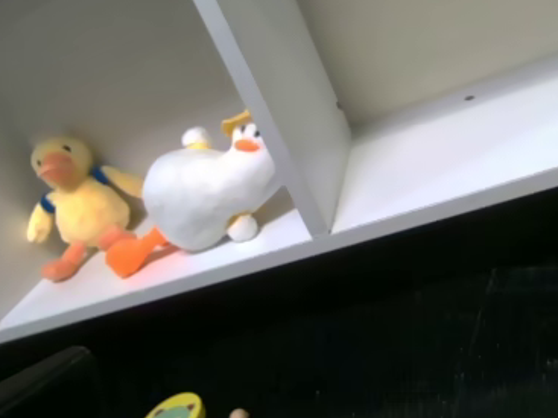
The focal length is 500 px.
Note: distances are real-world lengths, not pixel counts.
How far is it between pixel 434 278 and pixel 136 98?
314 millimetres

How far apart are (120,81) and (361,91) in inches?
8.70

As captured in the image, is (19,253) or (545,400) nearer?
(545,400)

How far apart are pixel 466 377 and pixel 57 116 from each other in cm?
43.5

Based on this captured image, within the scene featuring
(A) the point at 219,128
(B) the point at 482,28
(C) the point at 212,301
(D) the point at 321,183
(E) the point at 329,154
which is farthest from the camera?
(C) the point at 212,301

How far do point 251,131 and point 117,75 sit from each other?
0.189 metres

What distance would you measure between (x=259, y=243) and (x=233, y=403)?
0.119m

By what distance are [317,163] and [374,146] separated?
0.313ft

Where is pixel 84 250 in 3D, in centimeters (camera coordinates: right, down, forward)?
(-17.5, 3.7, 47.6)

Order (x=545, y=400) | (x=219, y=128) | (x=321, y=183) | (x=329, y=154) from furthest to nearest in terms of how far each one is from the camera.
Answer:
(x=219, y=128)
(x=329, y=154)
(x=321, y=183)
(x=545, y=400)

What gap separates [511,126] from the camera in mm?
333

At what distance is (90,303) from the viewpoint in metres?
0.396

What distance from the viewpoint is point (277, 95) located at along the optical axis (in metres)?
0.309

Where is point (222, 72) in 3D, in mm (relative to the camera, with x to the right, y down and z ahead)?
(-48, -121, 448)

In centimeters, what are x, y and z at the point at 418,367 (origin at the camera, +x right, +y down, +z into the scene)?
(8.9, 10.1, 31.0)

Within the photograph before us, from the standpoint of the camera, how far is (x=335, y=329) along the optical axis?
0.381m

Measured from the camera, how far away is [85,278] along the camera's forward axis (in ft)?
1.450

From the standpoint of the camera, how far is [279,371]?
369mm

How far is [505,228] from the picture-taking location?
38.5 centimetres

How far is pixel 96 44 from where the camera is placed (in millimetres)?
463

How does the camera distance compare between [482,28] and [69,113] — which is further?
[69,113]

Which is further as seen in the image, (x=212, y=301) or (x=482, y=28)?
(x=212, y=301)

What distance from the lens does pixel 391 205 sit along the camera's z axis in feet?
1.029
